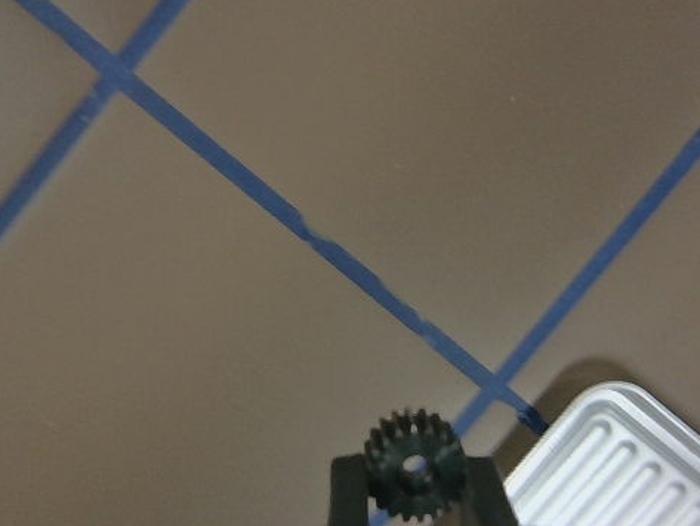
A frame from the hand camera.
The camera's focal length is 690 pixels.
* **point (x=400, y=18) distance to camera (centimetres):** 32.1
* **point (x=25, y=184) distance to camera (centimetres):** 32.4
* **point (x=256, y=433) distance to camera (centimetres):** 35.6
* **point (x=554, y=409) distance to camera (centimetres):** 36.6
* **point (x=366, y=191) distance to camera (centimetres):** 33.6
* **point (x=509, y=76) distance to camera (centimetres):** 33.0
